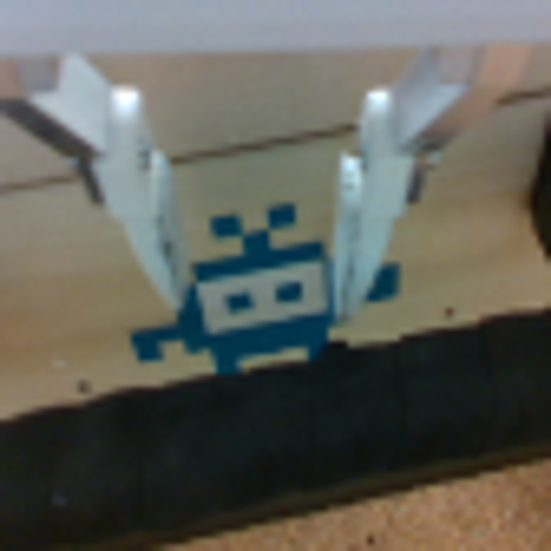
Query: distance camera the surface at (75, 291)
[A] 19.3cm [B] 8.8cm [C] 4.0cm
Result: A
